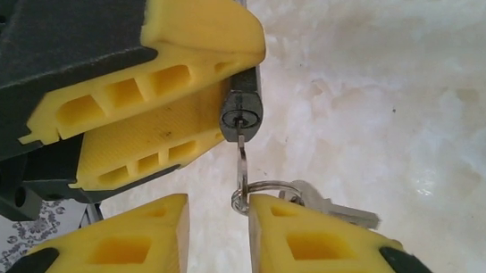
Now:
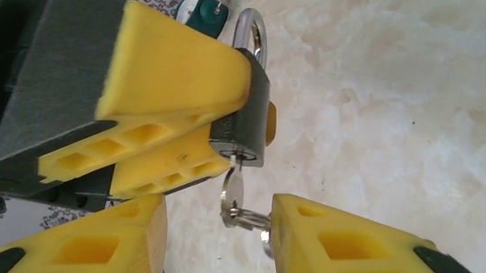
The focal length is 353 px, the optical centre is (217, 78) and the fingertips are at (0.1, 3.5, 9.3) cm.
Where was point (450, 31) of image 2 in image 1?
[425, 3]
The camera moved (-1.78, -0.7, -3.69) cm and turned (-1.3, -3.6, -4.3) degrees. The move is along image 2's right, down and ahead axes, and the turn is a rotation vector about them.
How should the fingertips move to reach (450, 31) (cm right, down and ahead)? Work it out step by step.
In image 1: (425, 3)
Lens distortion: small
Without the rotation = (425, 3) rotated by (1.3, 3.6, 4.3) degrees = (463, 9)
Disparity in y = 9 − 31 = -22 px
Pixels from centre = 9 − 78 = -69 px
Depth = (focal length × move down − pixels from centre × move ahead) ÷ disparity = (353 × (-0.7) − (-69) × (-3.69)) ÷ (-22) = (-247.1 − 254.61) ÷ (-22) = -501.71 ÷ (-22) = 22.8 cm
Right of the camera ≈ 15.3 cm
Down from the camera ≈ -3.1 cm
Offset = (right, down, depth) − fingertips = (15.3, -3.1, 22.8) − (0.1, 3.5, 9.3) = (15.2, -6.6, 13.5) cm
Between the fingers? no
